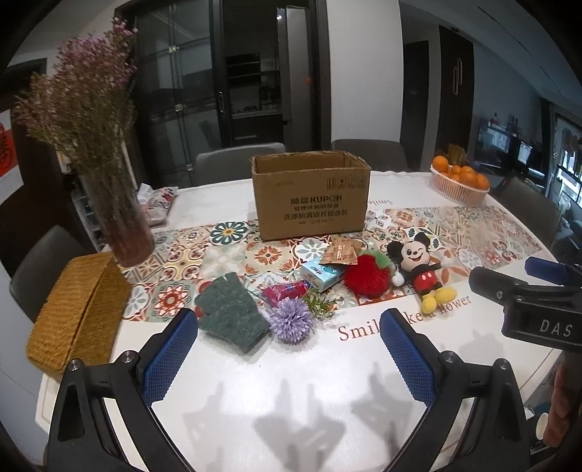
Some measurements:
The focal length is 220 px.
> Can you tell how far the pink packet at pixel (284, 290) is from the camera? (in centimetres) A rough figure will do. Number only.
33
> depth of the mouse plush at pixel (422, 270)
(in centimetres) A rough figure will do. Number only.
34
> I'd like the distance from the camera to the green knitted glove at pixel (231, 312). (in centimetres) A rough figure will do. Number only.
29
> is the purple artificial flower at pixel (291, 321) more distant from the lens than the blue tissue pack at pixel (320, 274)
(yes/no)
No
> Can you tell me whether the red fluffy apple at pixel (366, 274) or the white table at pixel (291, 399) is closer to the camera?
white table
> does the camera sit more than 69 centimeters from the open cardboard box at pixel (311, 195)
(yes/no)
No
